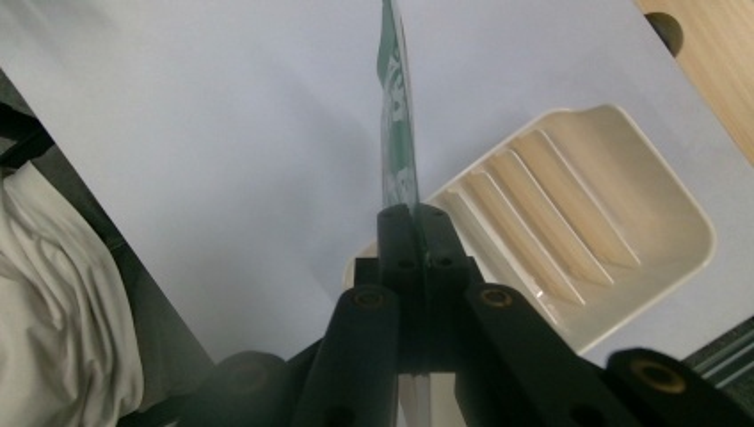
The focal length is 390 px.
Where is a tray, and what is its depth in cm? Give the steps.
Position in the image: (657, 214)
Opposite edges: (512, 136), (643, 309)
Apparent size = √((643 − 512)² + (309 − 136)²) = 217 px
True size ≈ 15.0 cm
Distance from the camera = focal length × true size ÷ apparent size = 390 × 15.0 ÷ 217 = 27.0 cm
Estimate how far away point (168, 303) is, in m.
0.48
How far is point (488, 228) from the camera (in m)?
0.33
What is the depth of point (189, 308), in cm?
37.3
